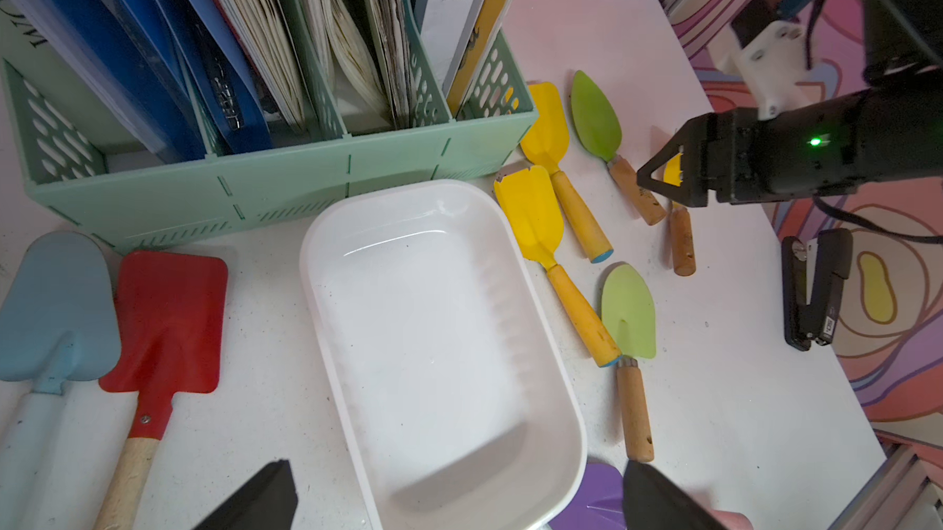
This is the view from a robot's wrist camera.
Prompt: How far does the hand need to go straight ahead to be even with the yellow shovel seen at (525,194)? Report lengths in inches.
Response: 12.2

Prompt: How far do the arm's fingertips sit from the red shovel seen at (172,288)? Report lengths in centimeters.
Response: 26.0

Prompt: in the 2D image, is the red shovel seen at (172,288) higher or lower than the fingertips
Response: higher

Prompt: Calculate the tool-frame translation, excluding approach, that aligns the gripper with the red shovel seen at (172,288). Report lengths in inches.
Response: 8.0 left and 1.1 down

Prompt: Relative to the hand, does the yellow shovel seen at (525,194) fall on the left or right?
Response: right

